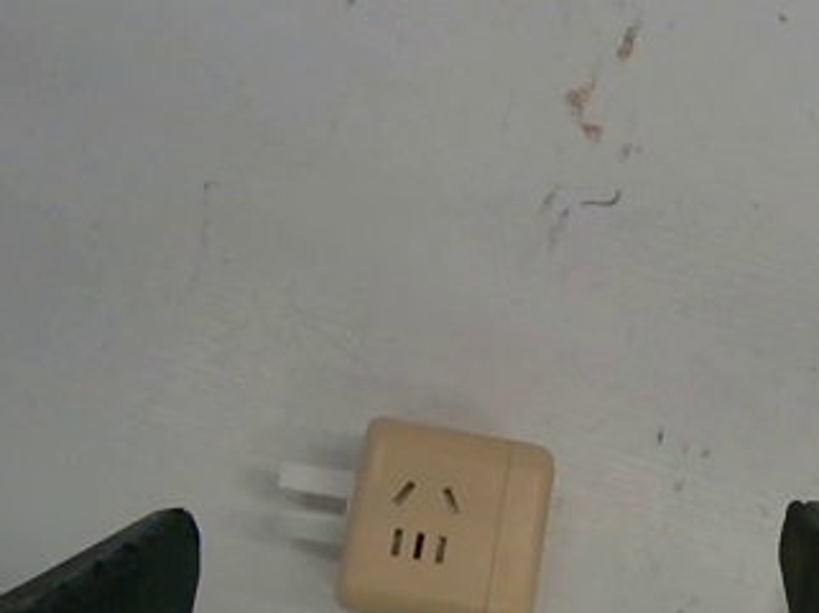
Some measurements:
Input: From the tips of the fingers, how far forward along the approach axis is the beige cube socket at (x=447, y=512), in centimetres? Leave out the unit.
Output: 7.7
